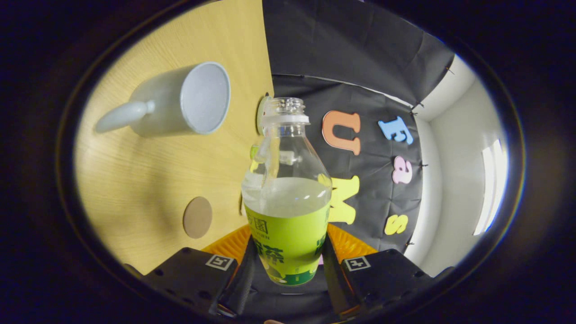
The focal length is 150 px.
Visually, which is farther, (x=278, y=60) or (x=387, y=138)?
(x=387, y=138)

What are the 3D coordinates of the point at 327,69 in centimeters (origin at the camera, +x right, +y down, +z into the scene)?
(25.4, -78.2, 78.4)

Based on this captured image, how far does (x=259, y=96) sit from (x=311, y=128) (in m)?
0.379

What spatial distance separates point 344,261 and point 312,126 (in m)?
0.852

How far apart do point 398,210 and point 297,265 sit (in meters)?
1.111

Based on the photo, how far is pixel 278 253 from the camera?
89 mm

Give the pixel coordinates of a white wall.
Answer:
[454,157]

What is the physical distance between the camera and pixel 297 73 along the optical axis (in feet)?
2.783

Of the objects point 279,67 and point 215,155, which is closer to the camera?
point 215,155

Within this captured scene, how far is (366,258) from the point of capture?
6.5cm

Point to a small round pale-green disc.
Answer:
(261, 114)

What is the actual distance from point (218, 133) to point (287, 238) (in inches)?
14.87

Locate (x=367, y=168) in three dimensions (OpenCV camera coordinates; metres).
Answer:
(0.487, 0.030, 0.842)

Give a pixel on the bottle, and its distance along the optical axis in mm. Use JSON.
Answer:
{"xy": [288, 198], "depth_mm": 83}

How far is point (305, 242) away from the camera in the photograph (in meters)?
0.088

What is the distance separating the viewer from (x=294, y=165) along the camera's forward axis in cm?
9.0

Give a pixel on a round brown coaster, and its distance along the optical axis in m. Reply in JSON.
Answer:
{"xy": [198, 217], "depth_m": 0.274}

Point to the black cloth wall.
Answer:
[360, 54]

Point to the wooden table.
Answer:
(148, 180)

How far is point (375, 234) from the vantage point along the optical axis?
76.6cm

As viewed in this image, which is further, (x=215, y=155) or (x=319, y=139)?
(x=319, y=139)

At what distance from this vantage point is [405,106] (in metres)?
0.985

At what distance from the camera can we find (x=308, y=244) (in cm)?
8.9
